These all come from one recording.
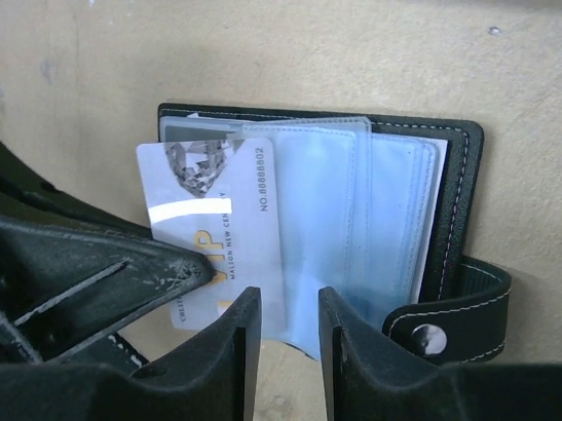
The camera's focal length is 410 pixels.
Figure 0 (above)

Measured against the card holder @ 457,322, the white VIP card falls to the left in the image.
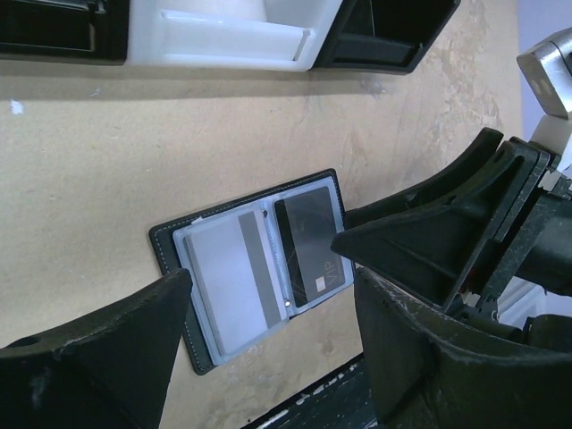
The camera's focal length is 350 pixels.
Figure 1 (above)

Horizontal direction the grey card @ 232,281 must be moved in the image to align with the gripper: right.
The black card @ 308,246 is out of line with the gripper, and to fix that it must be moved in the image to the left.
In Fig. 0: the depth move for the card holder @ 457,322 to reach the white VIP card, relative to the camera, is farther
